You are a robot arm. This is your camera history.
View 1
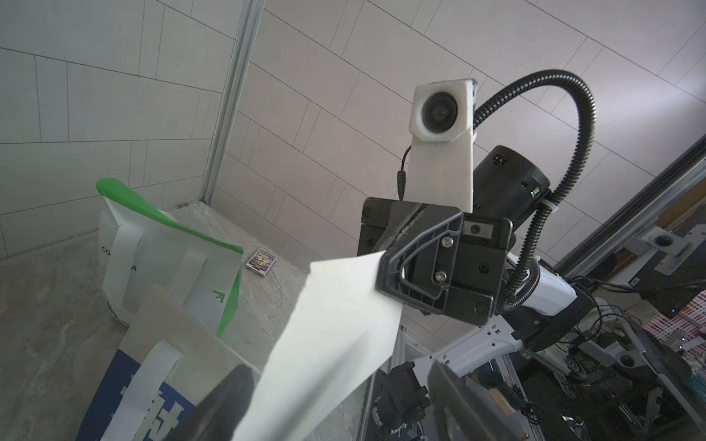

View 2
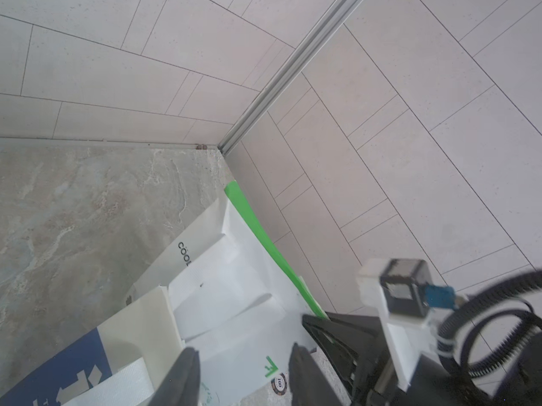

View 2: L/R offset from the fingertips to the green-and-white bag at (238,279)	left: 0.3 inches
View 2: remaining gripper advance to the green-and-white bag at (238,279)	7.5 inches
